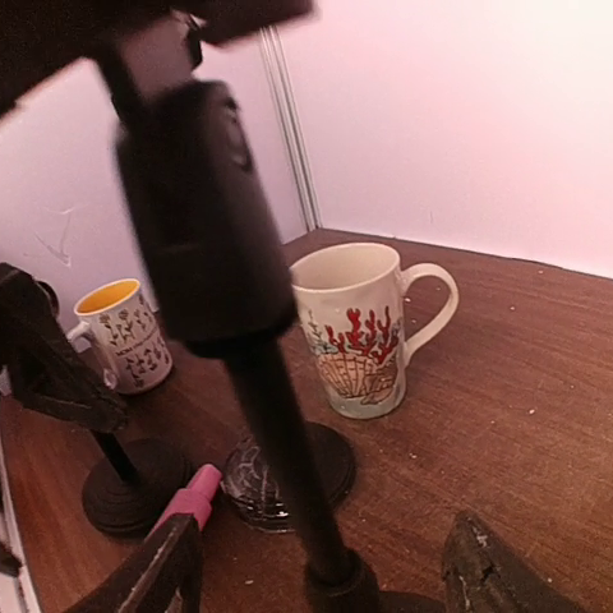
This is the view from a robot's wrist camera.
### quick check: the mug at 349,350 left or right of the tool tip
right

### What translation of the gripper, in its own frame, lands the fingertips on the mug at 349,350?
right by 2.5 centimetres, down by 8.3 centimetres, forward by 23.4 centimetres

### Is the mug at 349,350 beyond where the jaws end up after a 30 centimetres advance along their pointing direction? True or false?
false

